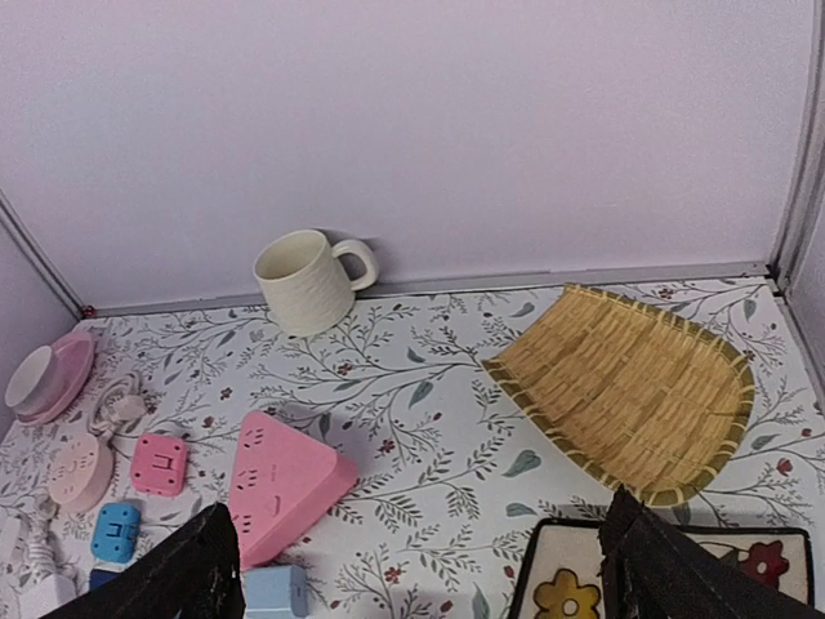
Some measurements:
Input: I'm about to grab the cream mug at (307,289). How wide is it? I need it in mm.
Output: Best guess: 127 mm.
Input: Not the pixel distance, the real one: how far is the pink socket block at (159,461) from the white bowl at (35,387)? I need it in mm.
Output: Approximately 304 mm.
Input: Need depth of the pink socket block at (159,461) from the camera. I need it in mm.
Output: Looks like 377 mm.
